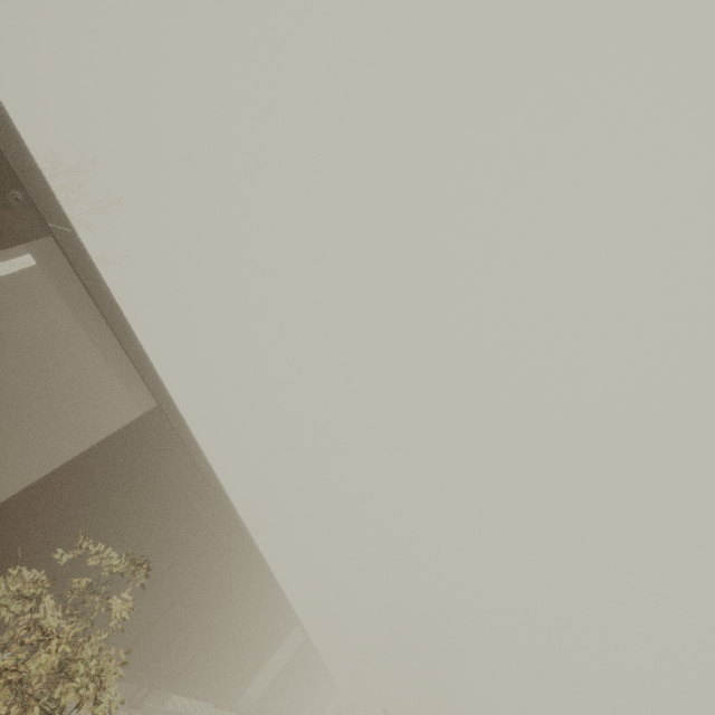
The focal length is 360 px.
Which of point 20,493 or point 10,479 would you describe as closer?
point 20,493

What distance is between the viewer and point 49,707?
3467 millimetres

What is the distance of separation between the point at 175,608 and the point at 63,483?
5280 millimetres

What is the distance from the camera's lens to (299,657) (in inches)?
725

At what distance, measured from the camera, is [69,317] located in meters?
7.11

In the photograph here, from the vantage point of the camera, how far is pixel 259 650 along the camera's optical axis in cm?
1357

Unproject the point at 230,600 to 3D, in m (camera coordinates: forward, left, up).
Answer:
(10.16, 3.60, -6.90)

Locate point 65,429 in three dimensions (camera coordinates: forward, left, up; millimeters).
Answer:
(7934, 6483, -1599)

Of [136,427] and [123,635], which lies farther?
[123,635]

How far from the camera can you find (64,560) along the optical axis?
4.49 m

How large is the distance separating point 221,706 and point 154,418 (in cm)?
1365

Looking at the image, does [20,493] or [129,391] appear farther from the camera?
[129,391]

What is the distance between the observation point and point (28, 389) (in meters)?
7.07

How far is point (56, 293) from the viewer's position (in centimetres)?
677

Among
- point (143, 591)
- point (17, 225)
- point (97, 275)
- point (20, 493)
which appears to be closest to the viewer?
point (17, 225)

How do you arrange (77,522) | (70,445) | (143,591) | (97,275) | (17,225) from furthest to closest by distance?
1. (70,445)
2. (143,591)
3. (77,522)
4. (97,275)
5. (17,225)

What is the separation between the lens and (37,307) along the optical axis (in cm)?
665

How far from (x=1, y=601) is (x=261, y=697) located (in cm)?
1792

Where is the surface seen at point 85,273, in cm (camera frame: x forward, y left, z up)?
(397, 302, 94)

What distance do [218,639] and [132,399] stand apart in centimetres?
769
